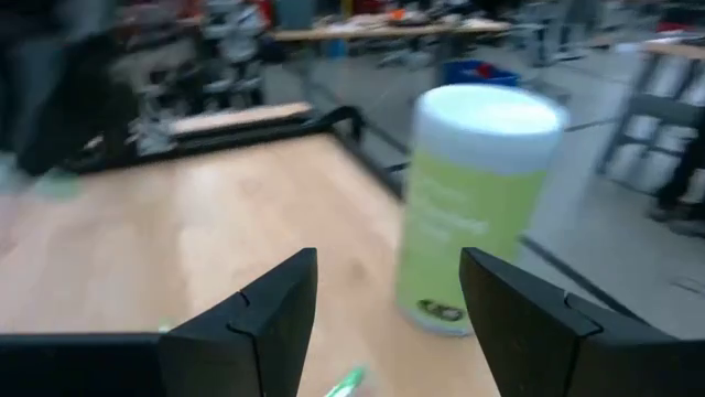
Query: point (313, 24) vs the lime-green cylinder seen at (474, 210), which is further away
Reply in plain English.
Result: Point (313, 24).
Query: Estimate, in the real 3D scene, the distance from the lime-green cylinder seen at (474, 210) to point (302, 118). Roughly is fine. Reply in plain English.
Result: I'd say 0.54 m.
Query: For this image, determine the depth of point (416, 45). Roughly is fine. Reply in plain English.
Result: Depth: 4.49 m.
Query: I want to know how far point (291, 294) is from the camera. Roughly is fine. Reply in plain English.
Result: It's about 0.08 m away.
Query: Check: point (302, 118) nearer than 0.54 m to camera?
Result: No.
